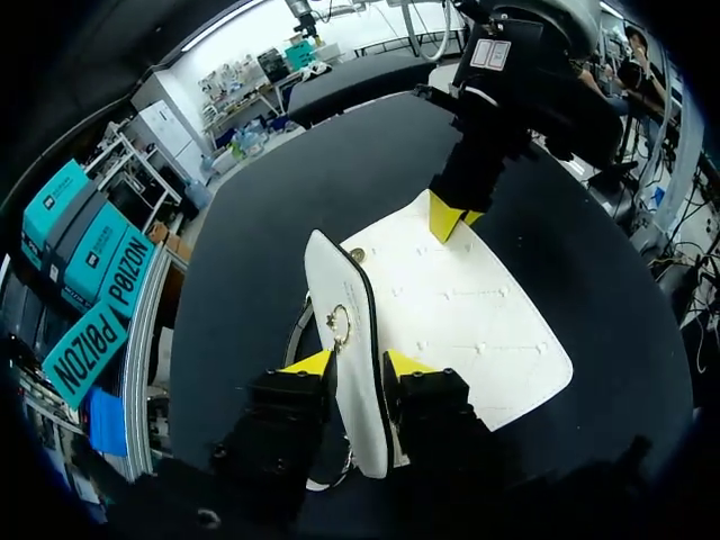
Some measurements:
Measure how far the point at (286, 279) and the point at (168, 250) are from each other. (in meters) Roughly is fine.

0.85 meters.

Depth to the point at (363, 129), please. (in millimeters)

466 millimeters.

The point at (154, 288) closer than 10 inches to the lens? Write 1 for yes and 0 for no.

0

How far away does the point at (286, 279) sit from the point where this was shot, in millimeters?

299 millimeters.

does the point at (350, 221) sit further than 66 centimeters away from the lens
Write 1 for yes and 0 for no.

0

